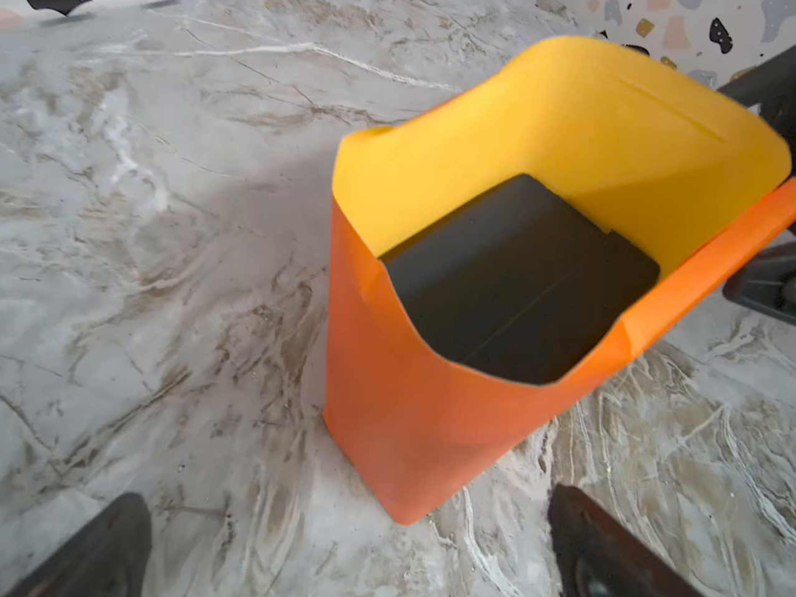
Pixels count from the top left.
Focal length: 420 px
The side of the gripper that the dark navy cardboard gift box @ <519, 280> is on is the right.
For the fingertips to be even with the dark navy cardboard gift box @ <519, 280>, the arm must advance 94mm.
